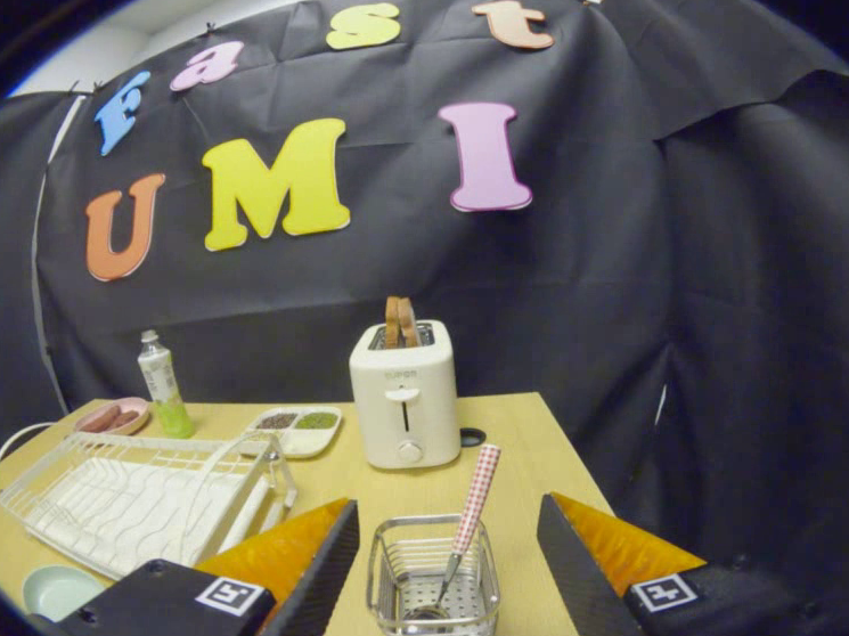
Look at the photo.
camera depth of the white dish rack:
32 cm
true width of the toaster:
12 cm
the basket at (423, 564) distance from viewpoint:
26 cm
